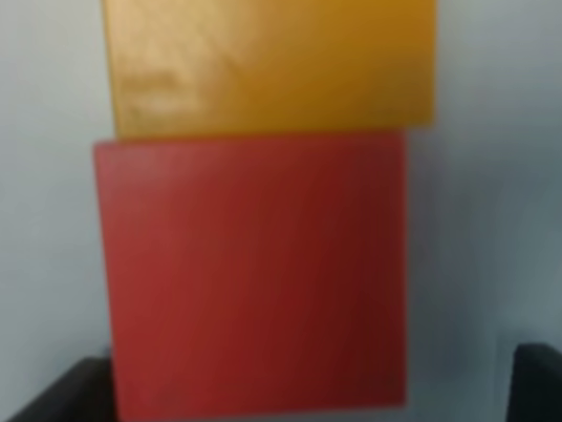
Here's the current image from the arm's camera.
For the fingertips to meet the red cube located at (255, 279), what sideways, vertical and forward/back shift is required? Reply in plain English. 1 cm left, 3 cm up and 2 cm back from the fingertips.
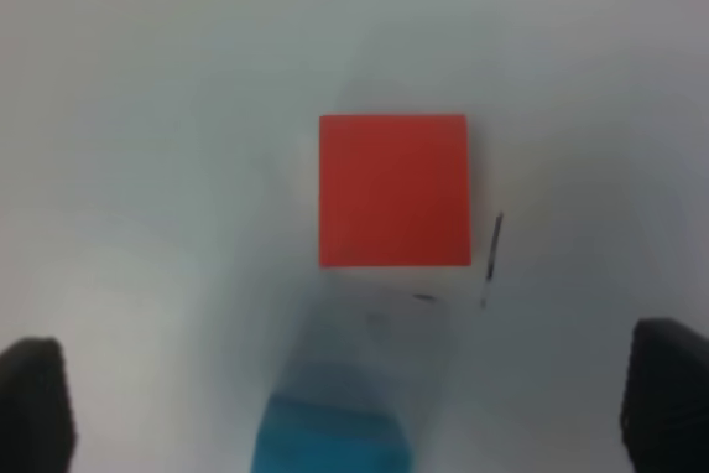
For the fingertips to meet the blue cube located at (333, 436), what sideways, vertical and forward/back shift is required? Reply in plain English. 0 cm right, 6 cm down and 5 cm forward from the fingertips.
